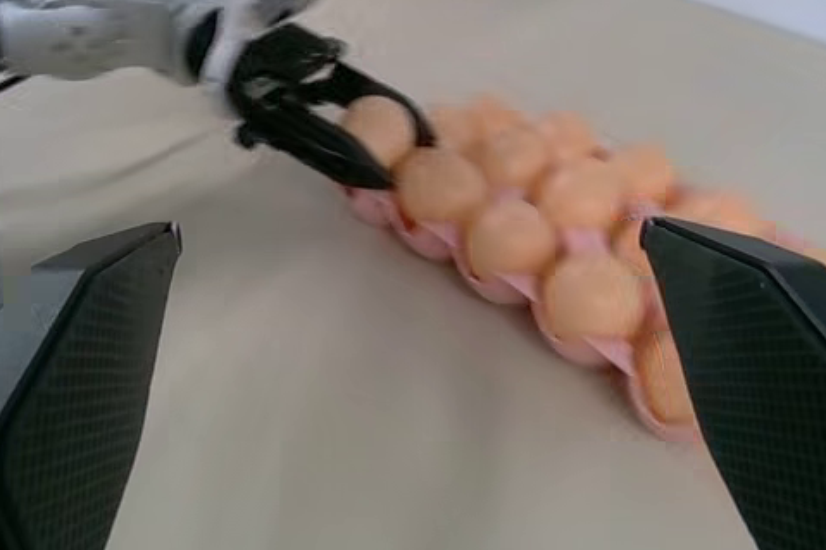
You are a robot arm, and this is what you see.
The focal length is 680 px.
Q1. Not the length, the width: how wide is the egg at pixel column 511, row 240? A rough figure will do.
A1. 4 cm.

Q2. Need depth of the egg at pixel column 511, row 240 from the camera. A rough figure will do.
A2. 31 cm.

